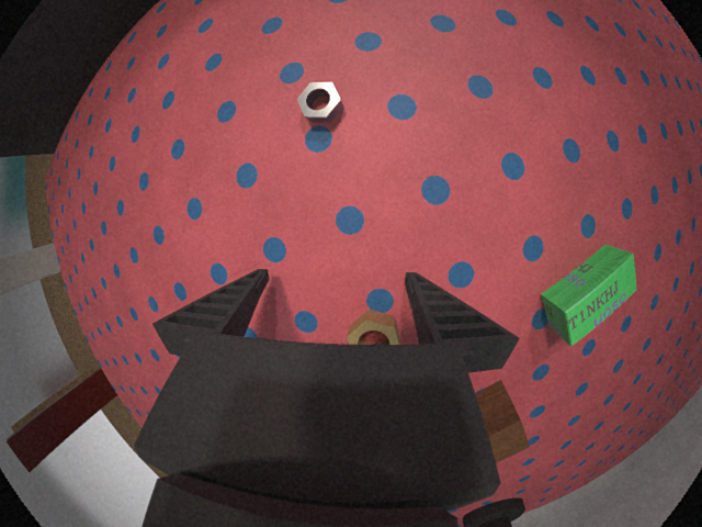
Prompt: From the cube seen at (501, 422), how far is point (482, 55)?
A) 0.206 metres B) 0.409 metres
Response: A

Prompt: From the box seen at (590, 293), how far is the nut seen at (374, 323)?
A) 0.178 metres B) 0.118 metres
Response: B

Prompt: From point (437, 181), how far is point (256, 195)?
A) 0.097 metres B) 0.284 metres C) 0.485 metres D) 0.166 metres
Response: A

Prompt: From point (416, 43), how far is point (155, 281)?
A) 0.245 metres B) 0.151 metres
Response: A

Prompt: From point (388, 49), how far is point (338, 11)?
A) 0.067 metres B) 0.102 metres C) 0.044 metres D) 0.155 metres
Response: C

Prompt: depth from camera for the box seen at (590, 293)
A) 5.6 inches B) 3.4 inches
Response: B

